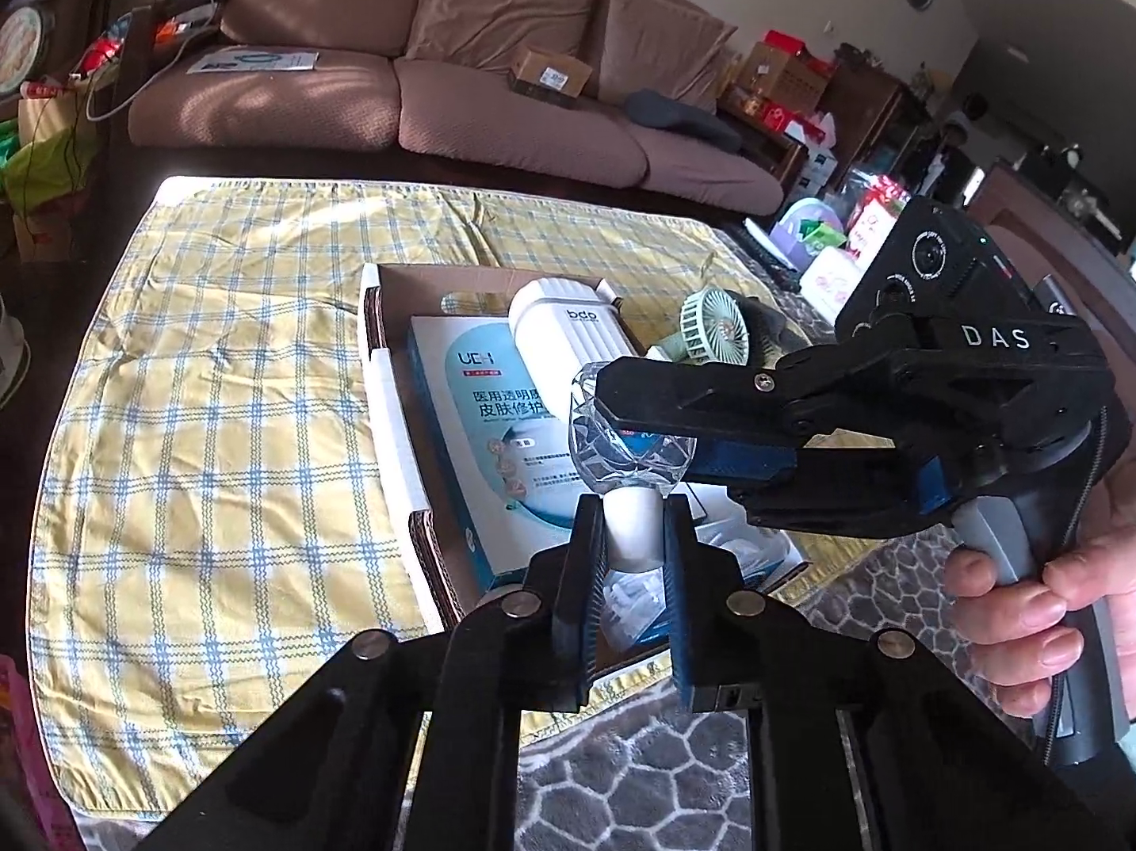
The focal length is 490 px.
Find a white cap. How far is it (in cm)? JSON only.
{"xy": [633, 524], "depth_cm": 11.1}
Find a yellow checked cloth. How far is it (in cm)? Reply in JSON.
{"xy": [214, 448], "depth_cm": 19.3}
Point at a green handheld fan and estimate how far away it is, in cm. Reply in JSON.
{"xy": [713, 326], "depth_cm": 43.4}
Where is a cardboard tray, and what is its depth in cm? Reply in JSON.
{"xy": [392, 425], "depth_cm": 18.9}
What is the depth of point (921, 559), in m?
0.386
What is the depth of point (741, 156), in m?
1.497
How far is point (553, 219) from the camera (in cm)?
56.1
